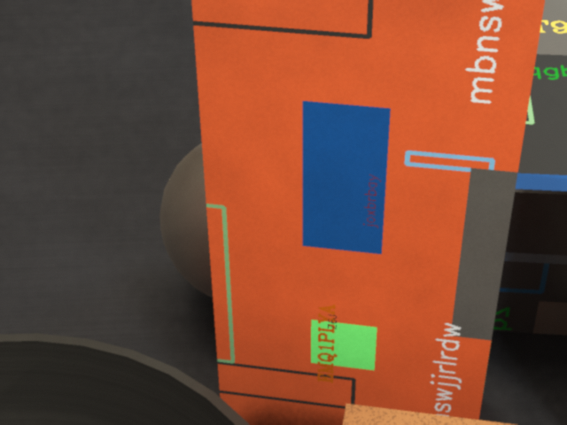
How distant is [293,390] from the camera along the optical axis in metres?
0.350

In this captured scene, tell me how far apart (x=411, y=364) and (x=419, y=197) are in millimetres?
66

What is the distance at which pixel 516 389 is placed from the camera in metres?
0.387

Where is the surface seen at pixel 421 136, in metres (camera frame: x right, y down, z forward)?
(0.036, -0.020, 0.280)

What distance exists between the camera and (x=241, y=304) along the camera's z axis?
33.0cm

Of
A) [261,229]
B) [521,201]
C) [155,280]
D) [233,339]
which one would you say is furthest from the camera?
[155,280]

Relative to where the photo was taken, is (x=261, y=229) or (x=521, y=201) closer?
(x=261, y=229)

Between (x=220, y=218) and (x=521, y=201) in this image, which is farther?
(x=521, y=201)

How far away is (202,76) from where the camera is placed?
28.0 cm

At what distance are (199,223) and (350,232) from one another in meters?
0.092

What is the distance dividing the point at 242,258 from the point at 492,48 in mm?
101

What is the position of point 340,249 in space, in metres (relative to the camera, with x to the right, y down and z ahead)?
(0.016, 0.011, 0.309)

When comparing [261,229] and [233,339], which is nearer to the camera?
[261,229]

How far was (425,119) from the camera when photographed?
10.88 inches

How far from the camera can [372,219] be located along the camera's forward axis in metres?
0.300

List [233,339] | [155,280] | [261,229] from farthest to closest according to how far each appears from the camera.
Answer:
[155,280] > [233,339] > [261,229]

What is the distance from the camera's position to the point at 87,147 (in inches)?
19.96

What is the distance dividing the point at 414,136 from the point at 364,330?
74mm

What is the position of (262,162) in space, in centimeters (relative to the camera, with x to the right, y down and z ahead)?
(-0.6, -1.4, 29.4)

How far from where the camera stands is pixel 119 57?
0.571 metres

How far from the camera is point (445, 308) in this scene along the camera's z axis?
1.037ft

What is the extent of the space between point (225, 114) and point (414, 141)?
1.99 inches

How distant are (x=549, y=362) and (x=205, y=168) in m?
0.169
